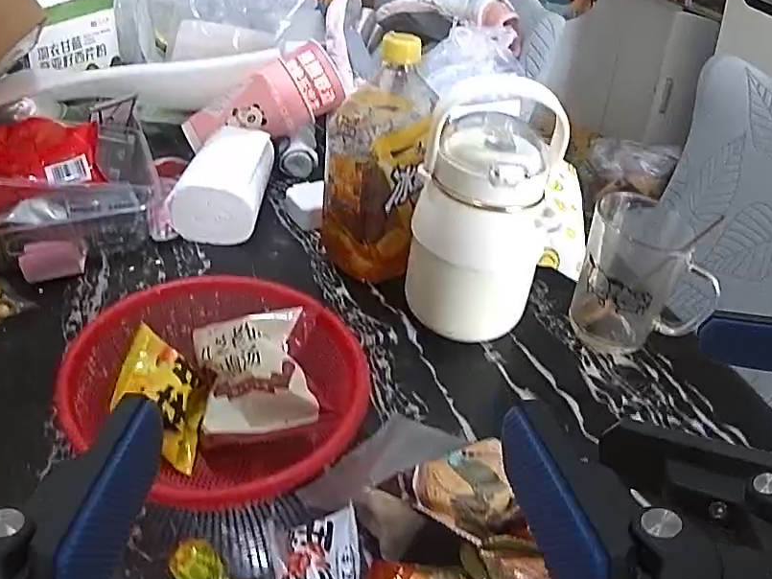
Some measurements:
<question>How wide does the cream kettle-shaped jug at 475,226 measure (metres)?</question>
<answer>0.085 meters or so.</answer>
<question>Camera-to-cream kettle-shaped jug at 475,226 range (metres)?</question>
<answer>It's 0.378 meters away.</answer>
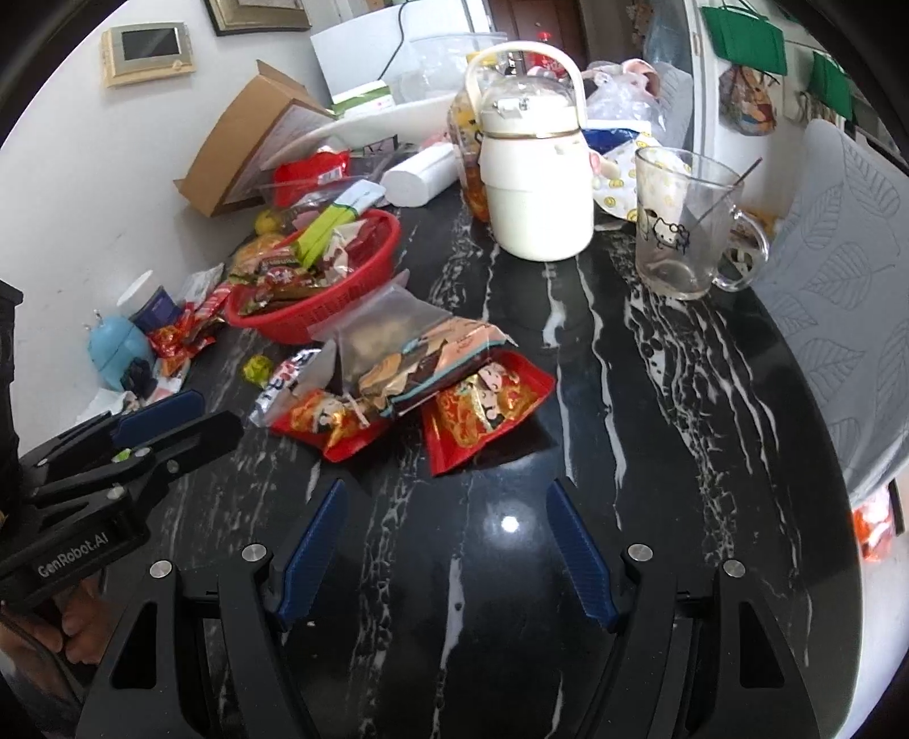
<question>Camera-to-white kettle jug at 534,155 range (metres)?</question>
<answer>It's 0.210 meters away.</answer>
